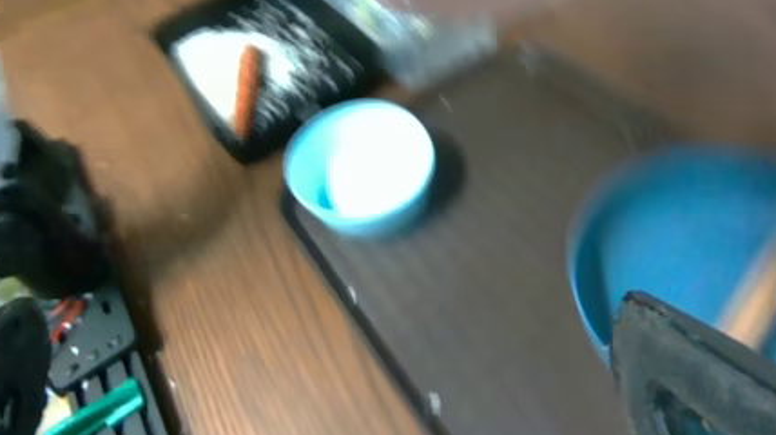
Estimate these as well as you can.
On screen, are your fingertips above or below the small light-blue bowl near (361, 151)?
Below.
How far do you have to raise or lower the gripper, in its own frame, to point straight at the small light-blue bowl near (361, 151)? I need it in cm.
17.0 centimetres down.
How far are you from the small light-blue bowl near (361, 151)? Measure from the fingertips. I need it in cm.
~44.8 centimetres.
